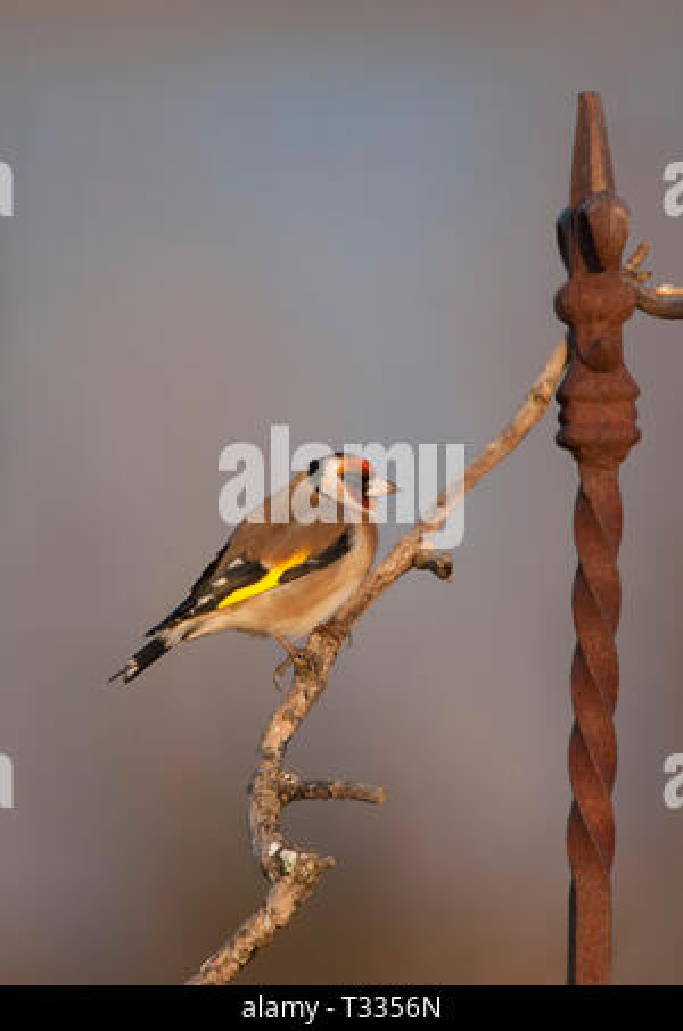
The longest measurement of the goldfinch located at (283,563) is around 14.0cm.
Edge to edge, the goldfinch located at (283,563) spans 5.5cm.
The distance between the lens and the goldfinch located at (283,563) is 80.0cm.
